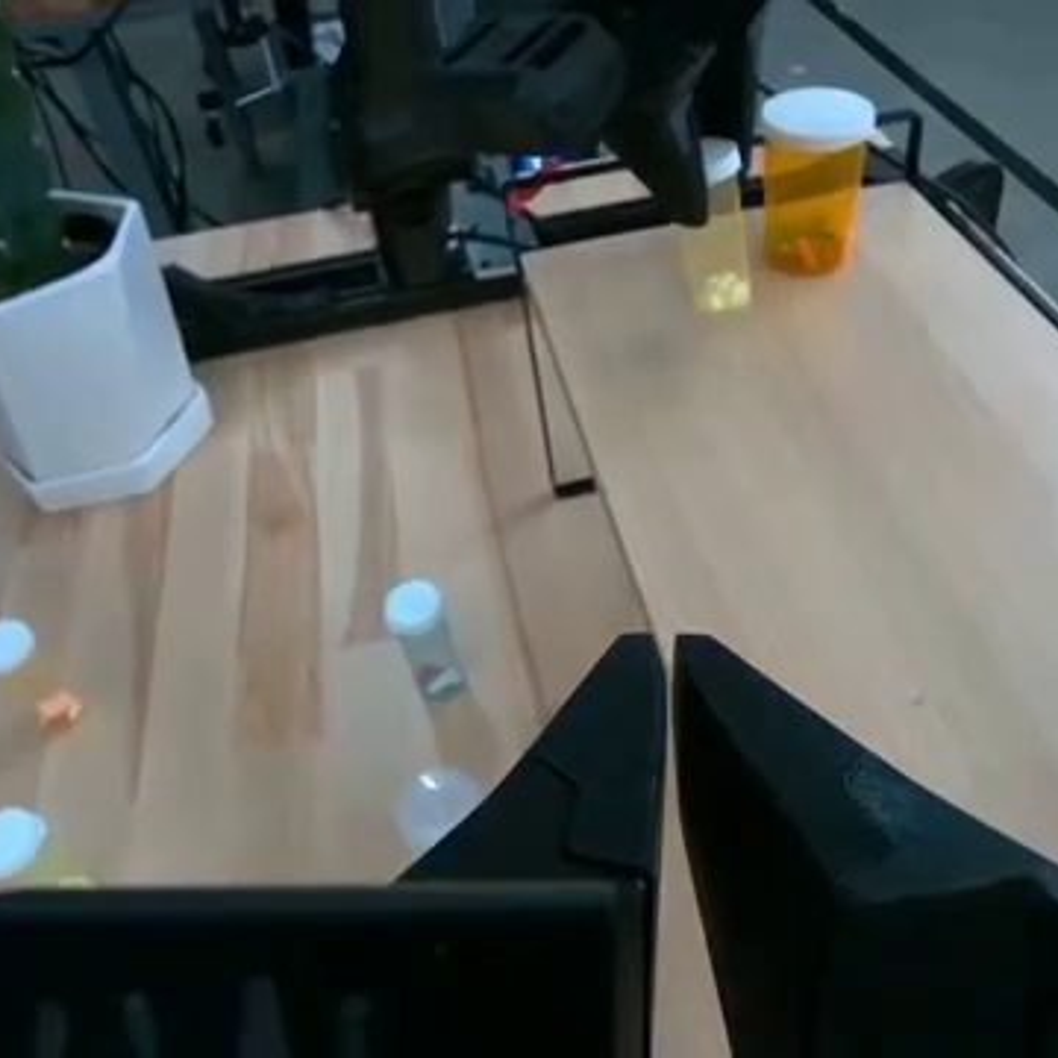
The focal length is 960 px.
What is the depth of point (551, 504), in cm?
54.2
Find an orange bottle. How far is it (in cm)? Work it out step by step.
Pixel: (815, 180)
Edges: (818, 86), (818, 274)
Span in the image = 274 - 86 = 188 px
Real span ≈ 7.6 cm
Distance from the camera = focal length × real span / span in the image = 960 × 7.6 / 188 = 38.8 cm
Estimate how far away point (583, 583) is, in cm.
50.0
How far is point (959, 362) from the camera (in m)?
0.37
